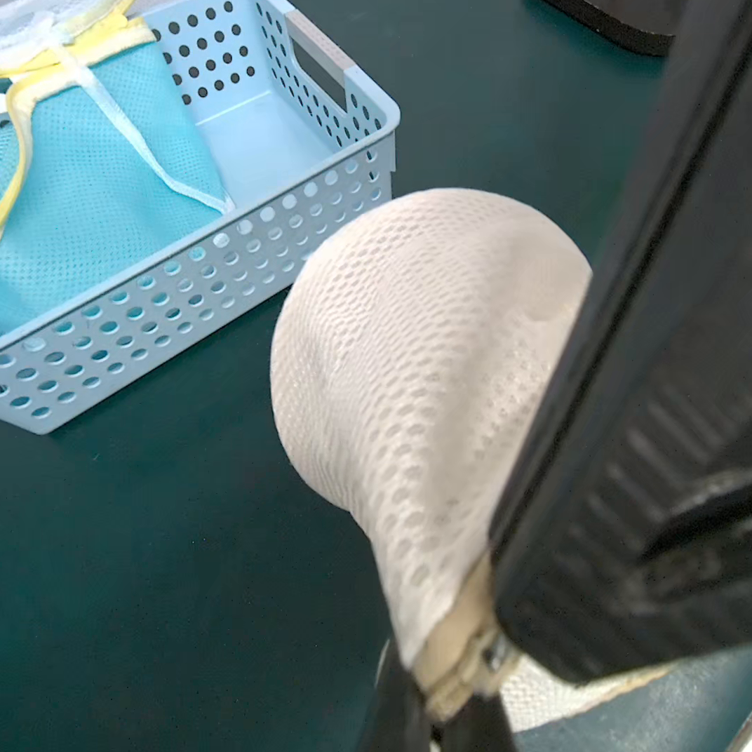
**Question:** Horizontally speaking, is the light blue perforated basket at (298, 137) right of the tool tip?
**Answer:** nope

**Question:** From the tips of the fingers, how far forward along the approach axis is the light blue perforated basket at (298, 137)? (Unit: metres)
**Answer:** To be level with the light blue perforated basket at (298, 137), the gripper must still advance 0.374m.

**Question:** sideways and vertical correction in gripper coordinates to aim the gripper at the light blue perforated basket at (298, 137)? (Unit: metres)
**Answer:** Aligning the claw with the light blue perforated basket at (298, 137) in gripper coordinates takes 0.115m to the left and 0.075m up.

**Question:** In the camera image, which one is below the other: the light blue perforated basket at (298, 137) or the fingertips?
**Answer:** In the camera image, the fingertips are below the light blue perforated basket at (298, 137).

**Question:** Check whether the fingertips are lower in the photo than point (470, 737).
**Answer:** Nope.

